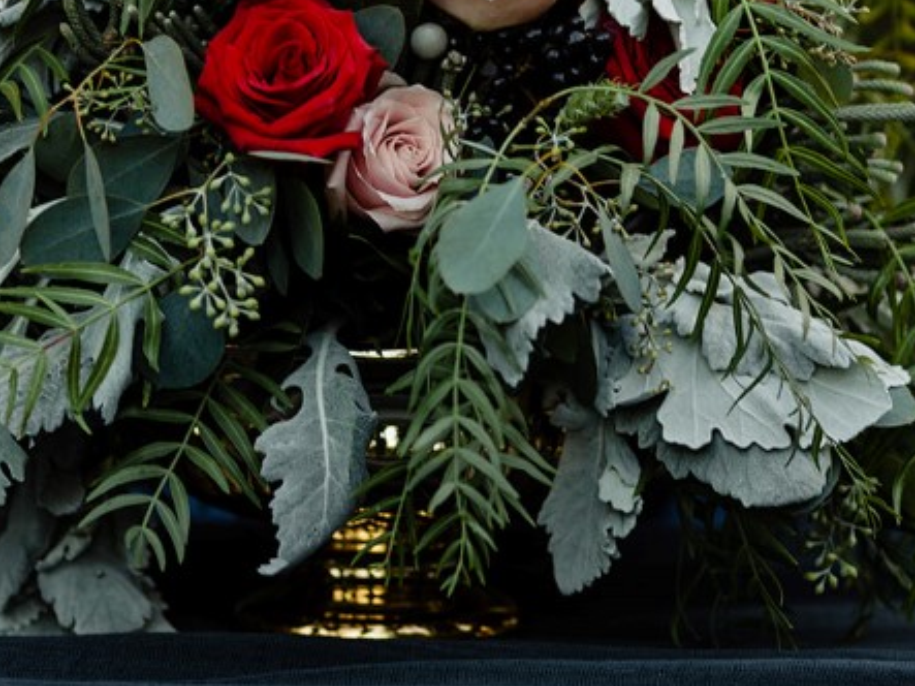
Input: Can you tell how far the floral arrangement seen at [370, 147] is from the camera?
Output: 124 cm
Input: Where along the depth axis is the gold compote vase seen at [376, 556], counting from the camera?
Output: 133 cm
